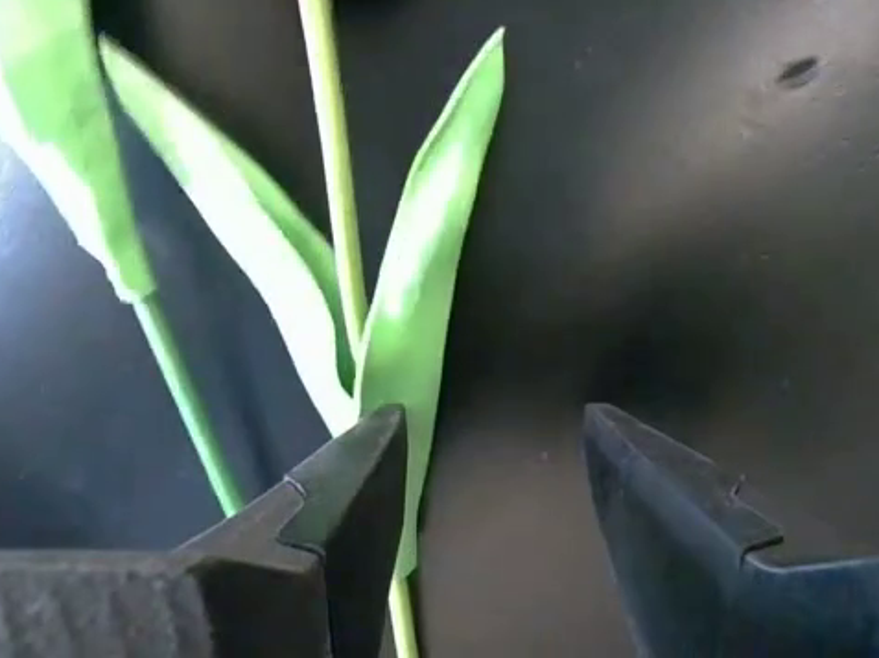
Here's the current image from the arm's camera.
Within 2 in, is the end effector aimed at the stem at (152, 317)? no
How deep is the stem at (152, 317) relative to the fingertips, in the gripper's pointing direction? 2.2 cm
